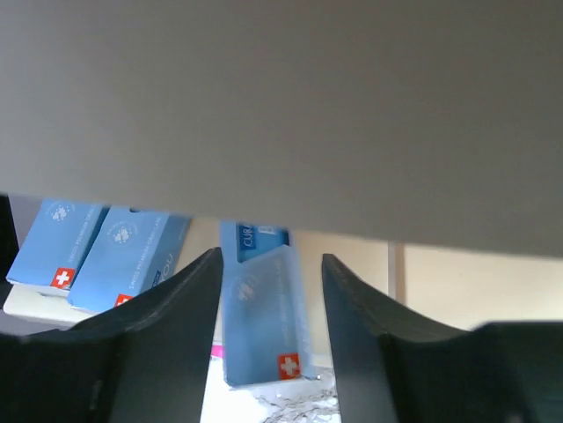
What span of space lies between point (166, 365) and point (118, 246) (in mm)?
117

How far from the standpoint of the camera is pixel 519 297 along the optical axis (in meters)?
0.20

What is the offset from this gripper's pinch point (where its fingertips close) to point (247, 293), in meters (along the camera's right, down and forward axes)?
(-0.011, 0.018, 0.017)

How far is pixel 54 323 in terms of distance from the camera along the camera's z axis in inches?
7.97

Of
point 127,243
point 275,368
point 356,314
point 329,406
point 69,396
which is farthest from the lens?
point 329,406

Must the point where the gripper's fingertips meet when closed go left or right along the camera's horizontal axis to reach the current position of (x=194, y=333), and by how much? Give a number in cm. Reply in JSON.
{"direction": "left", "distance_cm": 2.2}

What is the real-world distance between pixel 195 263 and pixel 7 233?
0.552ft

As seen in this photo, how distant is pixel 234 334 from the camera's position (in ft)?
0.52

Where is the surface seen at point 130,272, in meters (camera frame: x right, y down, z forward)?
(-0.079, 0.029, 0.176)

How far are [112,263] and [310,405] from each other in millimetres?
302

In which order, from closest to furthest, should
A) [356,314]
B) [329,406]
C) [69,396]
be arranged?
[69,396], [356,314], [329,406]

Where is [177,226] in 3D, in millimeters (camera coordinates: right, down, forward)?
(-63, 7, 202)

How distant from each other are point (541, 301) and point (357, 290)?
0.16 meters

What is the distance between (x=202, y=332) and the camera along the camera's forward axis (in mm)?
117

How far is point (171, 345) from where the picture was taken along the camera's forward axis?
0.09m

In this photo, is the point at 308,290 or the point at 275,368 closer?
the point at 275,368

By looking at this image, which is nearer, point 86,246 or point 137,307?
point 137,307

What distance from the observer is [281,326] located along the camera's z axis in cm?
15.8

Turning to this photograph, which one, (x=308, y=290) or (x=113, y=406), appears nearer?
(x=113, y=406)

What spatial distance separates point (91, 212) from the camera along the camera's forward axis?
0.19 m

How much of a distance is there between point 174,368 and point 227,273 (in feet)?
0.27

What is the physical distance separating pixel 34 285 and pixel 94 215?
4.5cm

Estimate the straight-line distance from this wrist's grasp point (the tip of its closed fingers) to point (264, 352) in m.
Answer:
0.04

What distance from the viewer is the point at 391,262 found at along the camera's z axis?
0.677ft

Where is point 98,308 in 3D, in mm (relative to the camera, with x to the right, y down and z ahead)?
(-91, 46, 169)

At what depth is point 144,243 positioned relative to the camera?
0.600 feet

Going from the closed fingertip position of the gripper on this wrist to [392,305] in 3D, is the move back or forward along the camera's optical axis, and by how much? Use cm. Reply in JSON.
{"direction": "back", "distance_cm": 6.3}
